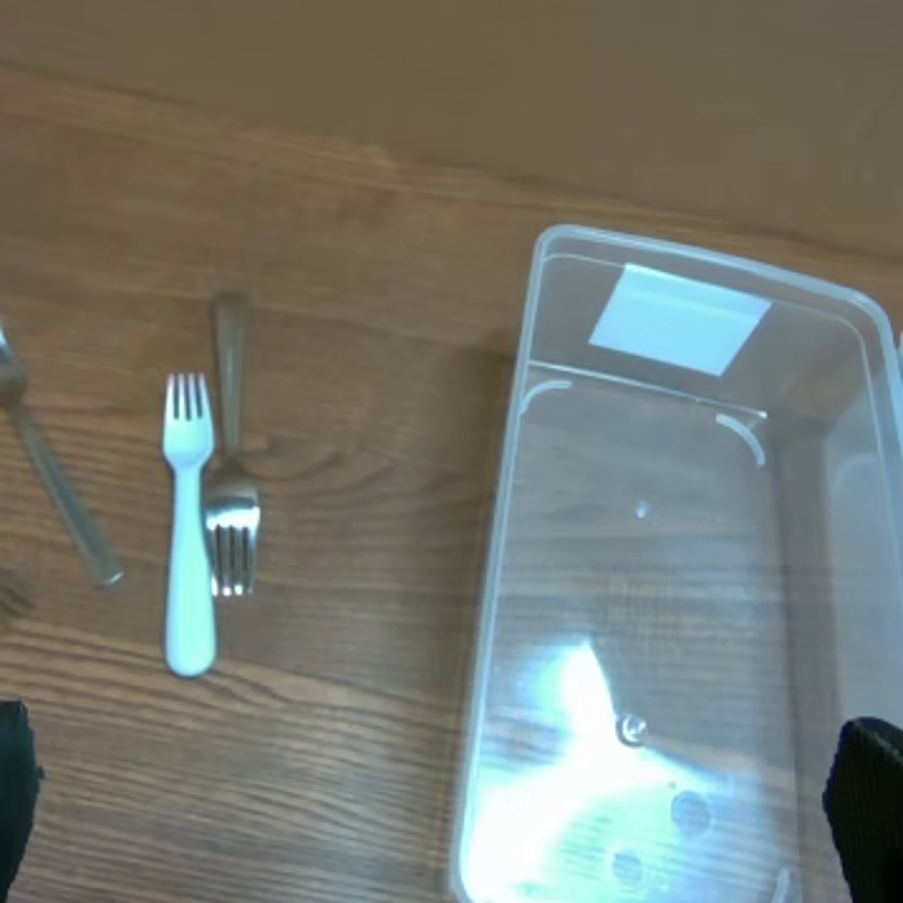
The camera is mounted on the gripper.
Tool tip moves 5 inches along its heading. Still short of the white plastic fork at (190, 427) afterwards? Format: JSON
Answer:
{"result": true}
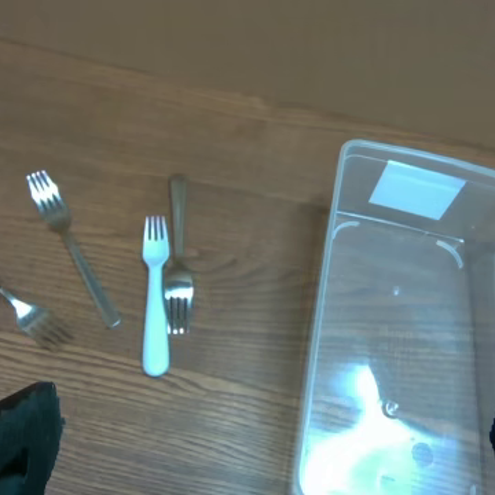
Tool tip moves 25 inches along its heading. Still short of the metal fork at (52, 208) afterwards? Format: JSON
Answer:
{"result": false}
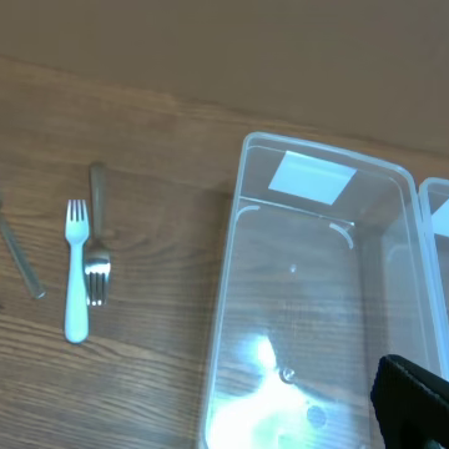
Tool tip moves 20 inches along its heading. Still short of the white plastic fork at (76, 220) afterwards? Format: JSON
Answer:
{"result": false}
